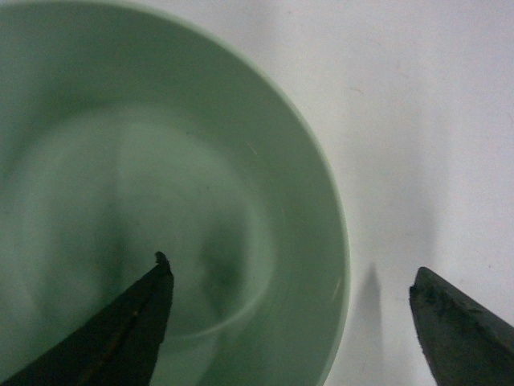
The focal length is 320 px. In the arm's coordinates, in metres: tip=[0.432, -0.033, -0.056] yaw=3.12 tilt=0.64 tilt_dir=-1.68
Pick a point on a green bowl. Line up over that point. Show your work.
Green bowl: pixel (161, 202)
Spot straight below the gripper: (290, 269)
Gap right in the image ≈ -0.044 m
Gap up in the image ≈ 0.022 m
Image right, in the arm's axes = (cos(yaw), sin(yaw)) = (cos(3.12), sin(3.12)) = (-1.000, 0.022)
Image up, in the arm's axes = (-sin(yaw), cos(yaw)) = (-0.022, -1.000)
Move = gap right × image right + gap up × image up = -0.044 × (-1.000, 0.022) + 0.022 × (-0.022, -1.000) = (0.044, -0.023) m
Goal = tip + move = (0.432, -0.033) + (0.044, -0.023) = (0.476, -0.056) m
Length of the move = √(0.044² + (-0.023)²) = 0.050 m
Already lined up (within 0.02 m)? 0.050 ≥ 0.02, so no
